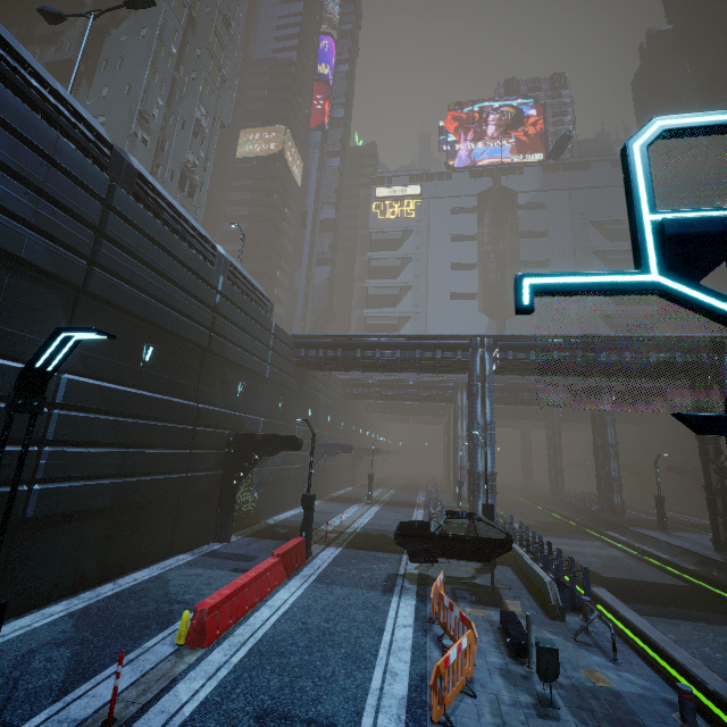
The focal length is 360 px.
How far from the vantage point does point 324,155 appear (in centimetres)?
7331

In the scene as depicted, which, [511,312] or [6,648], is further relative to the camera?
[511,312]

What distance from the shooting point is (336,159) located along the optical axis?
7275 cm

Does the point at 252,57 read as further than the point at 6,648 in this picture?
Yes

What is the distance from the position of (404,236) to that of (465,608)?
228 ft

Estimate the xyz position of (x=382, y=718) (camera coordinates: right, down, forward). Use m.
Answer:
(0.32, 6.07, 6.21)

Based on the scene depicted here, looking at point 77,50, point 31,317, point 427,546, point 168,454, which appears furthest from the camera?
point 77,50

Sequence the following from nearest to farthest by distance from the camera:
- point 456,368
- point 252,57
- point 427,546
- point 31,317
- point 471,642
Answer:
point 471,642, point 31,317, point 427,546, point 456,368, point 252,57

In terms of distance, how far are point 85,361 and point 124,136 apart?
27.1 metres

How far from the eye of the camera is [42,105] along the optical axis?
370 inches

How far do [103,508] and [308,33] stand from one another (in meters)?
91.7

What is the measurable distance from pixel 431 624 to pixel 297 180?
71.3 m

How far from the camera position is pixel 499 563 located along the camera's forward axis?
52.1 feet

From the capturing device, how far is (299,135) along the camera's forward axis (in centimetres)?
6738

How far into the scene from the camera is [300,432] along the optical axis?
2744 centimetres

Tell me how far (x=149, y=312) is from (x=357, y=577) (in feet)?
38.8

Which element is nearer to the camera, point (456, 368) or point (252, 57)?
point (456, 368)

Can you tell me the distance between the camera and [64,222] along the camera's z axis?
9.55 metres

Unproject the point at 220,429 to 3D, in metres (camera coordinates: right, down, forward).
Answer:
(-6.70, 3.12, 17.08)

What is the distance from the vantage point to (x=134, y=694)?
6.38 m

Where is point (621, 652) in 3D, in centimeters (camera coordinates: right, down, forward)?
(635, 710, 893)

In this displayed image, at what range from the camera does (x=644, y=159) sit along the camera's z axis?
2275 mm

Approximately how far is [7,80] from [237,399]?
44.1 feet
